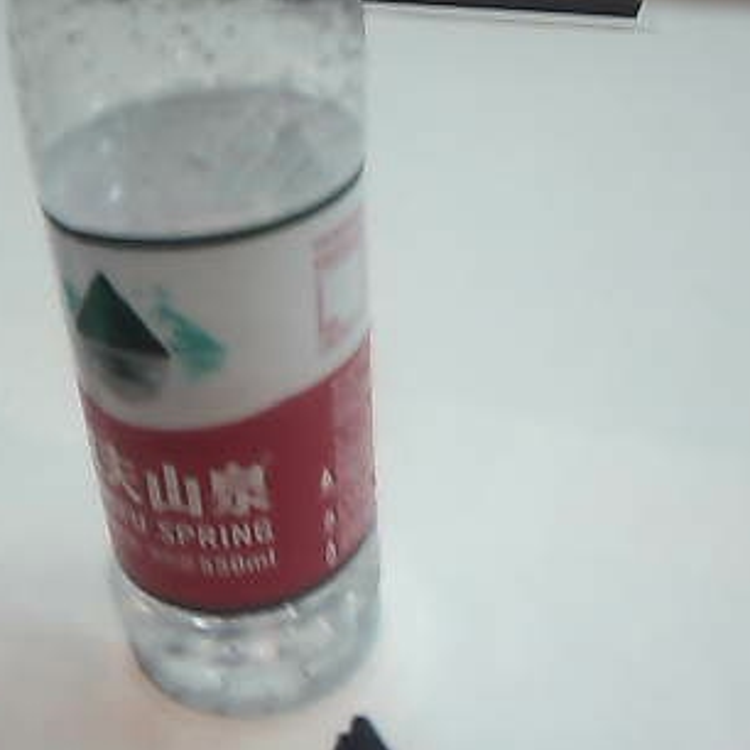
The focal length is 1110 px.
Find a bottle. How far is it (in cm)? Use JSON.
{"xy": [187, 33], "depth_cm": 17.4}
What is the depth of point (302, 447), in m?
0.217
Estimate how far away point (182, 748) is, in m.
0.251
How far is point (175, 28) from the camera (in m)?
0.173
